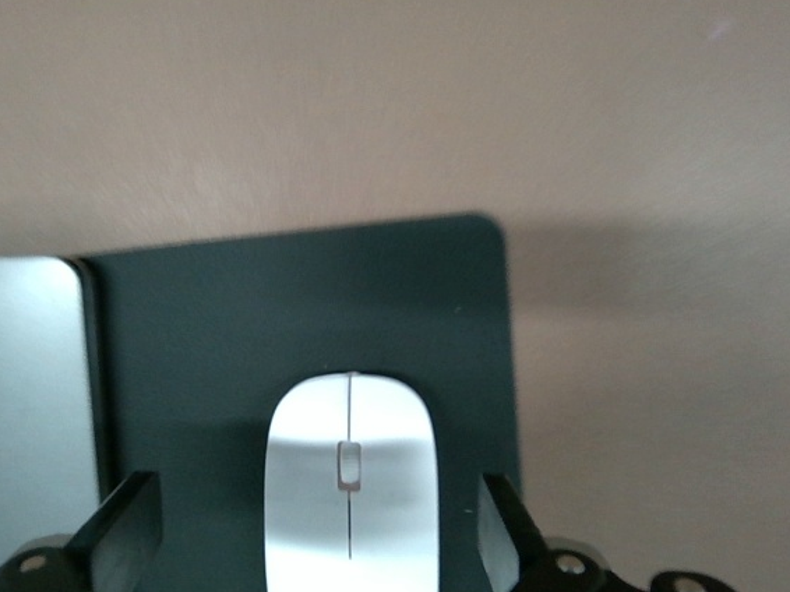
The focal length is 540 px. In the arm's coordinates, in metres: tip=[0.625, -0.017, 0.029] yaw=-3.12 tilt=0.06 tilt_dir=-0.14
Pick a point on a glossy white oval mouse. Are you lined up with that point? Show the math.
Glossy white oval mouse: at (349, 497)
Spot straight below the gripper: (325, 480)
Gap right in the picture ≈ 0.009 m
Gap up in the picture ≈ -0.005 m
Picture right, in the arm's axes = (cos(yaw), sin(yaw)) = (cos(-3.12), sin(-3.12)) = (-1.000, -0.022)
Picture up, in the arm's axes = (-sin(yaw), cos(yaw)) = (0.022, -1.000)
Move = gap right · picture right + gap up · picture up = 0.009 · (-1.000, -0.022) + (-0.005) · (0.022, -1.000) = (-0.009, 0.005) m
Goal = tip + move = (0.625, -0.017) + (-0.009, 0.005) = (0.616, -0.012) m
Distance to move = √((-0.009)² + 0.005²) = 0.010 m
Lined up (within 0.02 m)? 0.010 < 0.02, so yes
